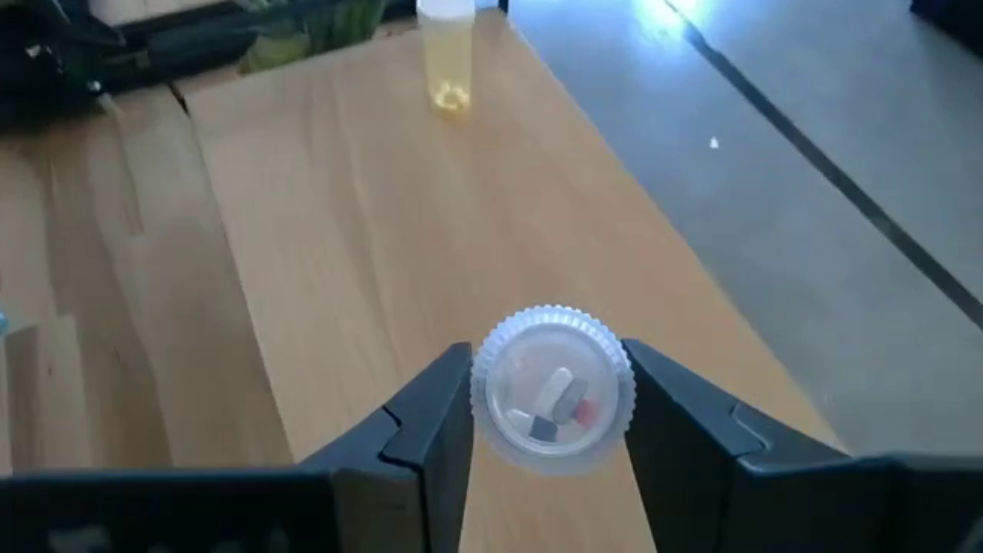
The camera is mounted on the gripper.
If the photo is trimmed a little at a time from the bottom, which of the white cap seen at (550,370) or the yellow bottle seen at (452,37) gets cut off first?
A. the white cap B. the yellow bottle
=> A.
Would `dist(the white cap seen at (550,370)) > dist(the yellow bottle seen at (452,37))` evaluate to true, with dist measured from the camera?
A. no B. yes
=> A.
